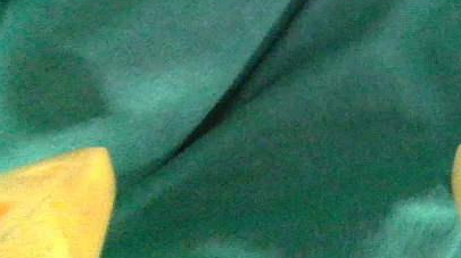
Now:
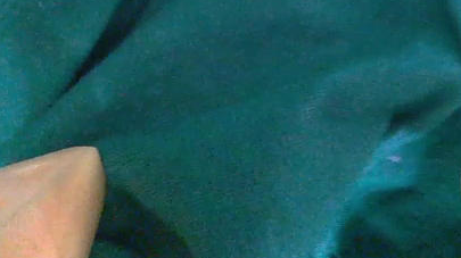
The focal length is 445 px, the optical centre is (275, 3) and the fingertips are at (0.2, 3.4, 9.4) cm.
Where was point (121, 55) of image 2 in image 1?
[229, 128]
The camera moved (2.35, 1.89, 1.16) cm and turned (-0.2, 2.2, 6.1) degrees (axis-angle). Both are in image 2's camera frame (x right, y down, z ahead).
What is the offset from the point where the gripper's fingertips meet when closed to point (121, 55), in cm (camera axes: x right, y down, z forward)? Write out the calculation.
In image 1: (229, 128)
Lens distortion: small
Corrected for the turn = (229, 128) rotated by (0.2, -2.2, -6.1) degrees = (225, 132)
Shift in x = 225 − 121 = 104 px
Pixels from centre = 225 − 275 = -50 px
Depth = (focal length × move right − pixels from centre × move ahead) / shift = (445 × 2.35 − (-50) × 1.16) / 104 = (1045.75 − (-58)) / 104 = 1103.75 / 104 = 10.6 cm
Right of the camera = (x − centre x) × depth / focal length = (121 − 275) × 10.6 / 445 = -3.7 cm
Down from the camera = (y − centre y) × depth / focal length = (55 − 3) × 10.6 / 445 = 1.2 cm
From the fingertips = (right, down, depth) − fingertips = (-3.7, 1.2, 10.6) − (0.2, 3.4, 9.4) = (-3.9, -2.2, 1.2) cm
Between the fingers? no
